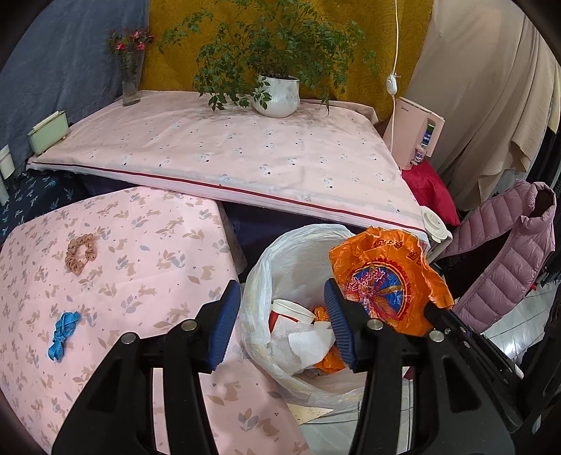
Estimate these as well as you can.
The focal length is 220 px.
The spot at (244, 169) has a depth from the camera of 0.392 m.
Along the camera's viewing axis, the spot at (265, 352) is 0.199 m out.
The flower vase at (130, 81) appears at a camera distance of 0.660 m.
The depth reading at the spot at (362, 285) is 0.191 m.
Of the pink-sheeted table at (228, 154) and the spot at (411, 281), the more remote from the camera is the pink-sheeted table at (228, 154).
